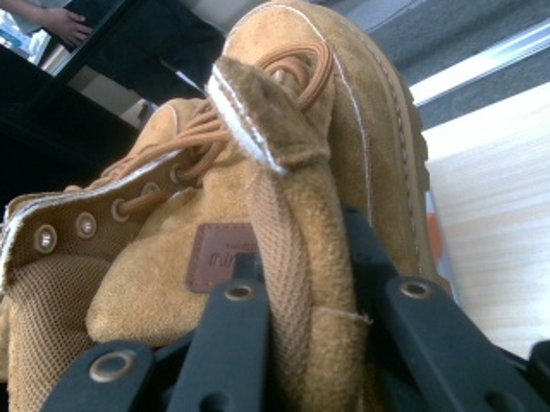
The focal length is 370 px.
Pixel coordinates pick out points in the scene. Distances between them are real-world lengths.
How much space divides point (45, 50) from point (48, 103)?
0.63 m

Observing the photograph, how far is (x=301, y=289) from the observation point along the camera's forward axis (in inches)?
2.68

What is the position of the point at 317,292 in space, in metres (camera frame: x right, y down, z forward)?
(0.008, 0.016, 0.068)

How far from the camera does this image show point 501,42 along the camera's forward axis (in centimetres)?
109.2

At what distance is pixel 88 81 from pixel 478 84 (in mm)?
1554

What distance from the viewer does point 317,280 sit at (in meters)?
0.07

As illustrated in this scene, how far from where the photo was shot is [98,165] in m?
1.34

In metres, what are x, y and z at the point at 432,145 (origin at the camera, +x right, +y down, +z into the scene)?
(0.173, -0.067, 0.412)

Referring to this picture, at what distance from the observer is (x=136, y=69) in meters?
1.30

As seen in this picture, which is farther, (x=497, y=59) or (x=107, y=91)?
(x=107, y=91)

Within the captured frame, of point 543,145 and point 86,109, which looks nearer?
point 543,145

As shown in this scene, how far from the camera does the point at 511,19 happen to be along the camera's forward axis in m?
1.09

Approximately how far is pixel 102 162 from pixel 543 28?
1446 mm

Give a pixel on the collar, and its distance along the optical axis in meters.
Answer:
(287, 284), 0.069 meters

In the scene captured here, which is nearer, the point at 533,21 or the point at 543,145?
the point at 543,145

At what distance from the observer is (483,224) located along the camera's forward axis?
34.7 cm

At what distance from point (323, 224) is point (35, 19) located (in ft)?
3.91

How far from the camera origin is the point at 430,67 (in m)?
1.22
